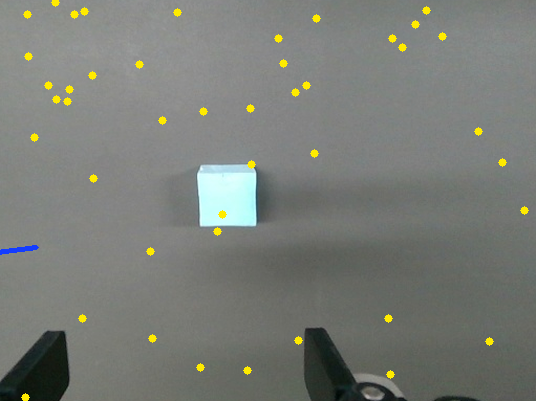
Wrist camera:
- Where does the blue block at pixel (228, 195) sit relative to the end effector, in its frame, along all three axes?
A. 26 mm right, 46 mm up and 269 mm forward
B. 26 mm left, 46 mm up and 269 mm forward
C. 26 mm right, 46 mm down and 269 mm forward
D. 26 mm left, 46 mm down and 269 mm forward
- A
